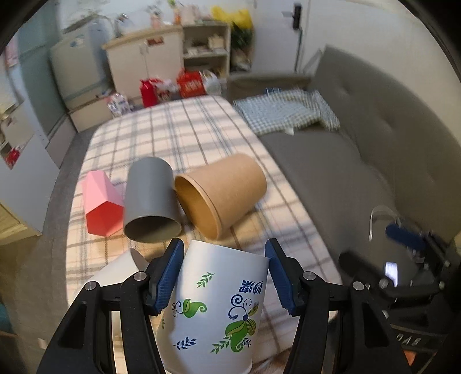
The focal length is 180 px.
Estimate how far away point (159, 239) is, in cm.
22.3
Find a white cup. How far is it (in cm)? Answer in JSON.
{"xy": [207, 331], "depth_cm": 6.7}
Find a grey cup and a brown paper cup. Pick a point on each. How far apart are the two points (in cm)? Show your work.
Grey cup: pixel (149, 209), depth ≈ 17.5 cm
Brown paper cup: pixel (216, 194), depth ≈ 17.3 cm
Gap in the image plane ≈ 7.3 cm
Depth gap = 17.5 - 17.3 = 0.2 cm
Distance = √(gap in the image plane² + depth gap²) = √(7.3² + 0.2²) = 7.3 cm
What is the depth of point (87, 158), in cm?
32.0
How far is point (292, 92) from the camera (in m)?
0.80
